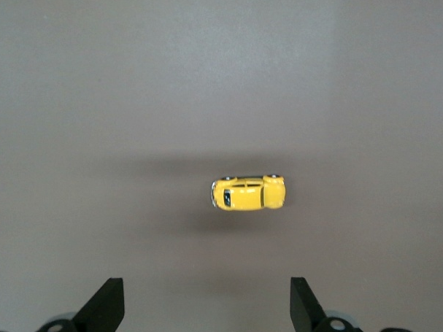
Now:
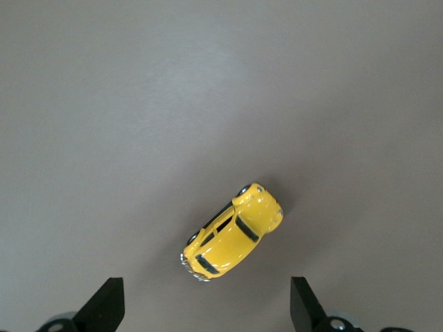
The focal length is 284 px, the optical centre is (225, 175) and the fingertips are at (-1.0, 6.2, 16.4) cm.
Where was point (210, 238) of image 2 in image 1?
[241, 186]
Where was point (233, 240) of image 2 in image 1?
[252, 197]
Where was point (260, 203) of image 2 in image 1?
[277, 189]
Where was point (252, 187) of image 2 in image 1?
[280, 178]
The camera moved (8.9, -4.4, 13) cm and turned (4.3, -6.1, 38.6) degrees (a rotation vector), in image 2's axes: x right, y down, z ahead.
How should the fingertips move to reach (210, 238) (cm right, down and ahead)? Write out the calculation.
Same point in image 1: (241, 186)
Lens distortion: small
With the camera's turn undone = (241, 186) rotated by (-4.3, 6.1, -38.6) degrees = (280, 184)
Parallax in x = 280 - 210 = 70 px
Pixels from centre = 280 - 225 = 55 px
Depth = (focal length * move right - pixels from centre * move ahead) / parallax = (284 * 8.9 - 55 * 13) / 70 = (2527.6 - 715) / 70 = 1812.6 / 70 = 25.9 cm
Right of the camera = (x - centre x) * depth / focal length = (210 - 225) * 25.9 / 284 = -1.4 cm
Down from the camera = (y - centre y) * depth / focal length = (238 - 175) * 25.9 / 284 = 5.7 cm
From the fingertips = (right, down, depth) - fingertips = (-1.4, 5.7, 25.9) - (-1.0, 6.2, 16.4) = (-0.4, -0.5, 9.5) cm
Between the fingers? no
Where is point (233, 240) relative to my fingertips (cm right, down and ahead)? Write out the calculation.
Same point in image 1: (252, 197)
Lens distortion: small
With the camera's turn undone = (252, 197) rotated by (-4.3, 6.1, -38.6) degrees = (296, 185)
Parallax in x = 296 - 233 = 63 px
Pixels from centre = 296 - 225 = 71 px
Depth = (focal length * move right - pixels from centre * move ahead) / parallax = (284 * 8.9 - 71 * 13) / 63 = (2527.6 - 923) / 63 = 1604.6 / 63 = 25.5 cm
Right of the camera = (x - centre x) * depth / focal length = (233 - 225) * 25.5 / 284 = 0.7 cm
Down from the camera = (y - centre y) * depth / focal length = (240 - 175) * 25.5 / 284 = 5.8 cm
From the fingertips = (right, down, depth) - fingertips = (0.7, 5.8, 25.5) - (-1.0, 6.2, 16.4) = (1.7, -0.4, 9.1) cm
Between the fingers? no
